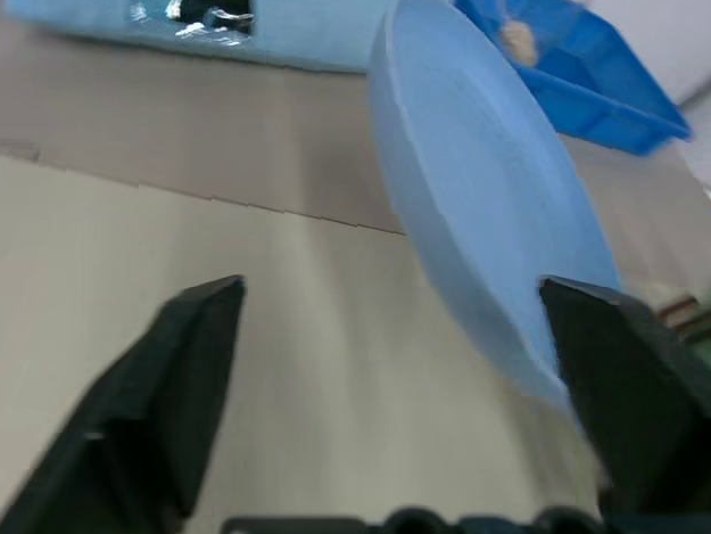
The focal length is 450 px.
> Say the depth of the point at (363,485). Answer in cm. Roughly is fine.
roughly 20 cm
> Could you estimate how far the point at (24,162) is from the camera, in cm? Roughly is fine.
roughly 22 cm
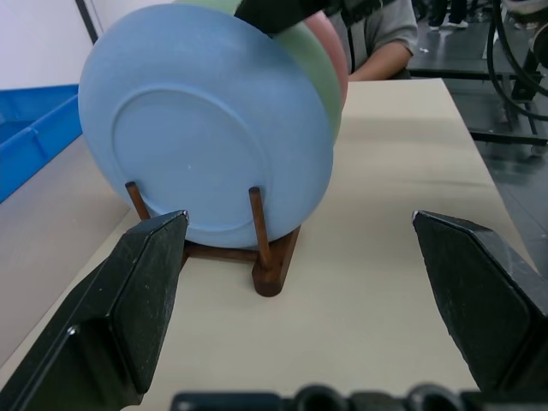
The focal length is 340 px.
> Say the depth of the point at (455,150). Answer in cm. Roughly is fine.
roughly 40 cm
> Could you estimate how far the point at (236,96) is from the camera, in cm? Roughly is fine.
roughly 19 cm
